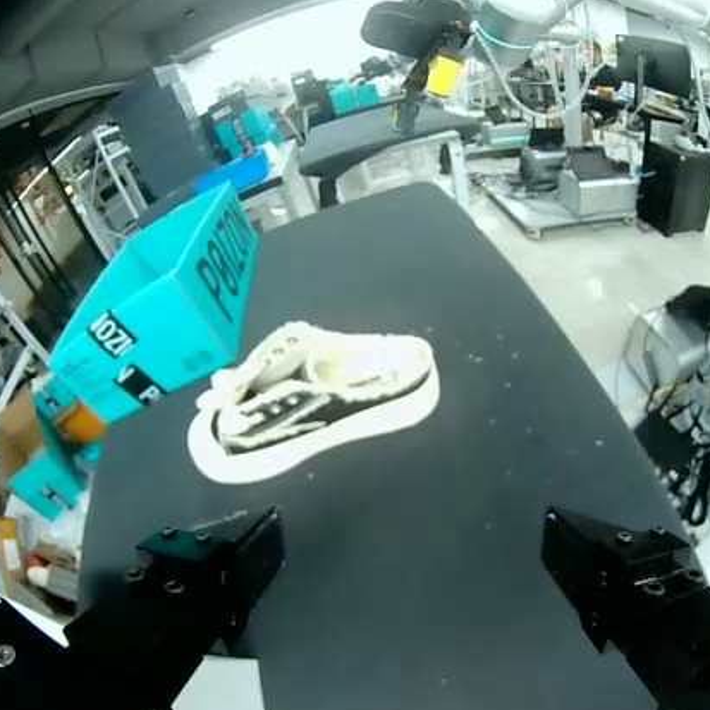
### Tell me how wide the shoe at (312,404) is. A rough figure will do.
The breadth of the shoe at (312,404) is about 5 inches.

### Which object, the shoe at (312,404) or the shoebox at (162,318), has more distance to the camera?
Of the pair the shoe at (312,404) and the shoebox at (162,318), the one farther out is the shoebox.

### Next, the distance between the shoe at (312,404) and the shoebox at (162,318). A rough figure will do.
The direct distance between the shoe at (312,404) and the shoebox at (162,318) works out to 10 inches.

